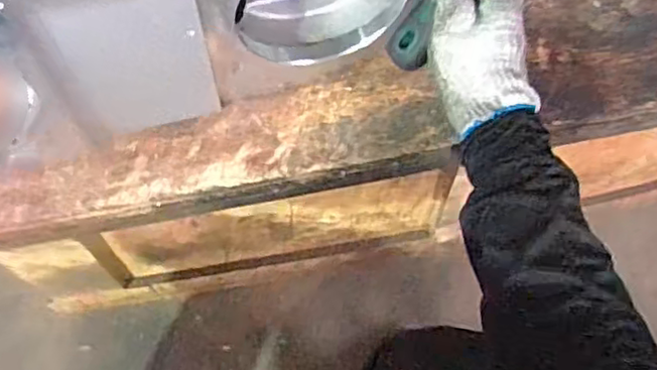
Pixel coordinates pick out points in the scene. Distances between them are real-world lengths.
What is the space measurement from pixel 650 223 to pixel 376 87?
657 mm

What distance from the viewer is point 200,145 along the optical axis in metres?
0.515

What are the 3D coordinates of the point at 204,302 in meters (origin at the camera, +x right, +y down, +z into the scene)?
(-0.175, 0.160, 0.950)

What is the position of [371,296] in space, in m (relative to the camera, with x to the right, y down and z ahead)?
(0.056, 0.148, 0.943)

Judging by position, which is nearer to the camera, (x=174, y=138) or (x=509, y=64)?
(x=509, y=64)

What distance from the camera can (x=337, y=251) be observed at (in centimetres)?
90.8

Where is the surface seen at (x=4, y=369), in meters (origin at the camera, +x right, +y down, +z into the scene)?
(-0.437, 0.244, 0.917)

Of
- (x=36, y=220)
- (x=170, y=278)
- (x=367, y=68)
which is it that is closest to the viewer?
(x=36, y=220)

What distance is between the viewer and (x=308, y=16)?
52.7 centimetres

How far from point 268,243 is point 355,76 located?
367mm

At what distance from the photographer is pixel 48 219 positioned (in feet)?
1.600

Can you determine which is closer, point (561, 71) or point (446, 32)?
point (446, 32)

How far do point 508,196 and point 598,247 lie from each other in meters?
0.055

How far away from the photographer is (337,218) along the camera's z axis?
0.836 metres

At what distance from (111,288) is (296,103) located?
0.528m

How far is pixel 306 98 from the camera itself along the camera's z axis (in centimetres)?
53.1

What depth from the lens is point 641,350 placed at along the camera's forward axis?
13.86 inches

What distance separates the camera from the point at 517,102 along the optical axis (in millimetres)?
414

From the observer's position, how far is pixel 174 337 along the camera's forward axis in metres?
0.941

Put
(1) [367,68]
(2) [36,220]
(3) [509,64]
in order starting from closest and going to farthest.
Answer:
(3) [509,64]
(2) [36,220]
(1) [367,68]

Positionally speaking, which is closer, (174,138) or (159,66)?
(159,66)

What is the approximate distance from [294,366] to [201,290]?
6.43 inches

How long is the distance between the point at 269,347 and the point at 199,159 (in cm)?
47.9
